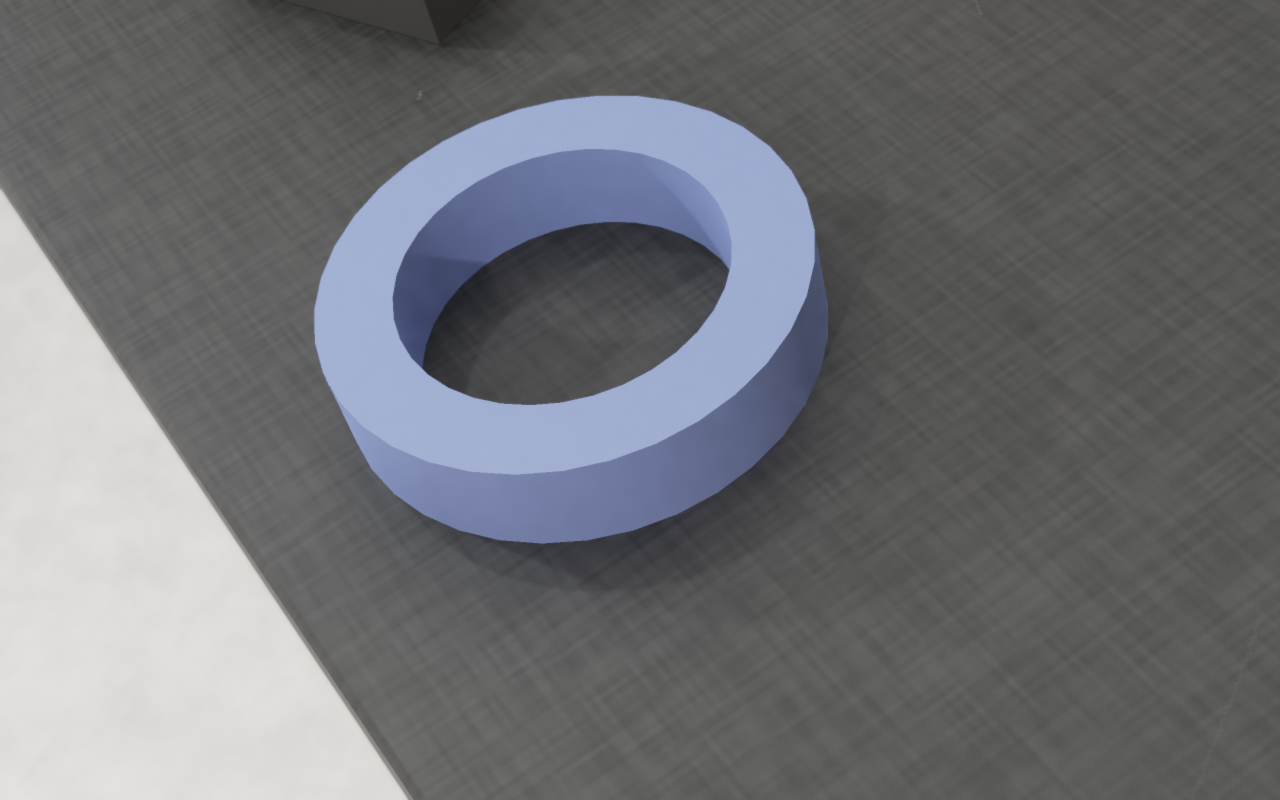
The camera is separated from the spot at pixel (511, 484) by 404 mm.
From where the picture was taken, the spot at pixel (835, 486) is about 414 mm away.
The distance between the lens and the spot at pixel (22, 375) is 1735 mm.
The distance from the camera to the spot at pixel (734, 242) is 431 mm.
